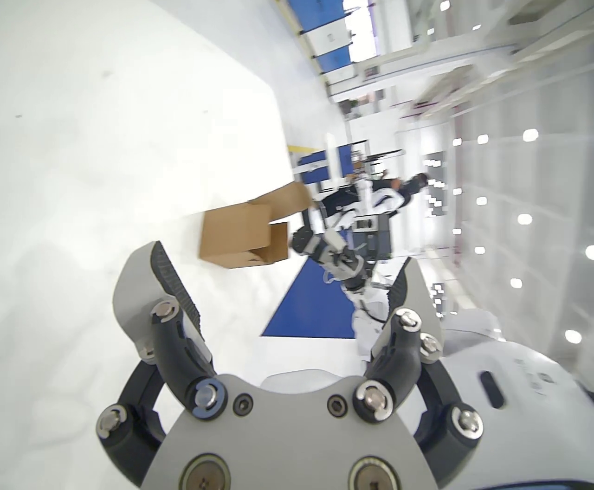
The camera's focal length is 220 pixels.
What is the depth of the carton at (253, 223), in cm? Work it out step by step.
Physical size: about 10.6 cm
Edges: (246, 201), (267, 264)
Apparent size = sqrt((267 - 246)^2 + (264 - 201)^2) = 66 px
Depth = focal length * physical size / apparent size = 220 * 10.6 / 66 = 35.3 cm
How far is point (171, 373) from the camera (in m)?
0.06
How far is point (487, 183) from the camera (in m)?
5.07
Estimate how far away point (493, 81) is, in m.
4.29
